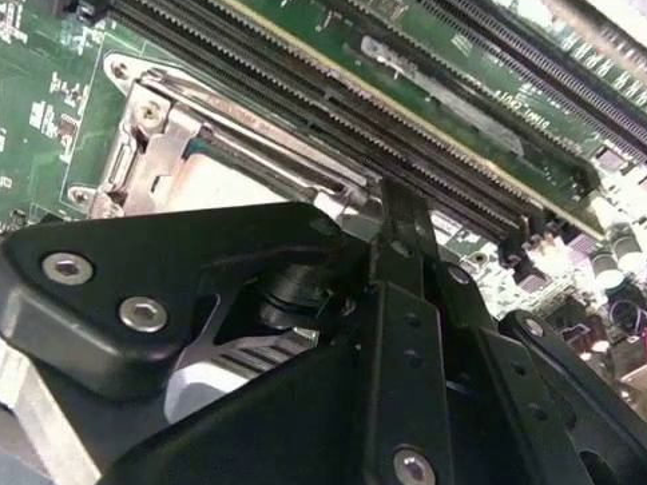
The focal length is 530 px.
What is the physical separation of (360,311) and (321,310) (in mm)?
16

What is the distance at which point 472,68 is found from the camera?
0.450ft

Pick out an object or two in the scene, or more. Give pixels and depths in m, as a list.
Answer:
- green motherboard [14, 80]: 0.166 m

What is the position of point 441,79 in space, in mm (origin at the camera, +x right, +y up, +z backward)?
(30, 42, -133)

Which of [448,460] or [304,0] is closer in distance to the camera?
[448,460]

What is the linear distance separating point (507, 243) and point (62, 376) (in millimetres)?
131

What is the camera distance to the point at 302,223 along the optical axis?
0.384 feet

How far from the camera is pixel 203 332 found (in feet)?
0.323

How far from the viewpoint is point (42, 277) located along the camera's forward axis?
0.072 m

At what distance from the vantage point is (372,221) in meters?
0.155

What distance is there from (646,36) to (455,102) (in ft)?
0.225

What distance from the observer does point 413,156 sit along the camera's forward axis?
153 millimetres

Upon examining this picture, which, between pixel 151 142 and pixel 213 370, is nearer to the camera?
pixel 151 142

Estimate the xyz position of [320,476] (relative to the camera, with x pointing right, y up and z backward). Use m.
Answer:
(0.000, -0.029, -0.067)

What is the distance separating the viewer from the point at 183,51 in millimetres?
146

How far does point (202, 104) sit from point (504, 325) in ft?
0.339

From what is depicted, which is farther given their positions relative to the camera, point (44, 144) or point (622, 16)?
point (44, 144)

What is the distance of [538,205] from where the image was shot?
157 mm
